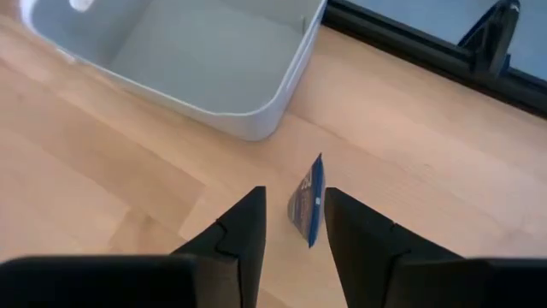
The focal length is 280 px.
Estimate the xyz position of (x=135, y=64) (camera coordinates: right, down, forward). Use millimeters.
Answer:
(-136, -88, 274)

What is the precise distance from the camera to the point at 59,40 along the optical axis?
0.210 m

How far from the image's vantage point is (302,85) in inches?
10.30

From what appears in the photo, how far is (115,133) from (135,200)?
0.069m

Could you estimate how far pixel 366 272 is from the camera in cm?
7.1

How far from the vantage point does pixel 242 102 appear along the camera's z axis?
0.841ft

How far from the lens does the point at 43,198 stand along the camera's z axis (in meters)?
0.246

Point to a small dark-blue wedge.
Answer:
(308,206)

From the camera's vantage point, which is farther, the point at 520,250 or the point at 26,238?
the point at 26,238

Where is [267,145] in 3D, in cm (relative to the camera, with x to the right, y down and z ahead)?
(-0.5, -0.6, 24.8)

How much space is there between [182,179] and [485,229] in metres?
0.254

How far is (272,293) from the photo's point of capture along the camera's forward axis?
21.6 cm

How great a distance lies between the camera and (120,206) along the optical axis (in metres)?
0.241

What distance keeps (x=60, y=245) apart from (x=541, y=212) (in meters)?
0.398

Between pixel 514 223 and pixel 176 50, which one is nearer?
pixel 514 223

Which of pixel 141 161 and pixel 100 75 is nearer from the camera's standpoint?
pixel 141 161

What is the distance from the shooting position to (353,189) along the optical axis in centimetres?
23.4

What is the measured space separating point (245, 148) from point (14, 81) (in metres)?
0.249

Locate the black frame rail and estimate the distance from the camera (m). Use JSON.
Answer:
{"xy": [410, 43], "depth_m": 0.246}
